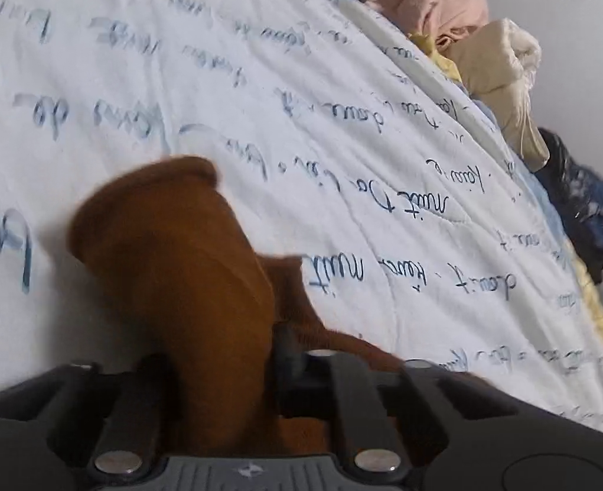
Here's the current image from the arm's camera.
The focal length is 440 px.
| the brown knit garment at [184, 270] depth from viewpoint | 10 centimetres |
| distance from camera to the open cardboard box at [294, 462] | no open cardboard box visible |
| range to point [391, 481] | 6 centimetres |
| point [168, 219] or point [557, 252] in front | point [168, 219] |
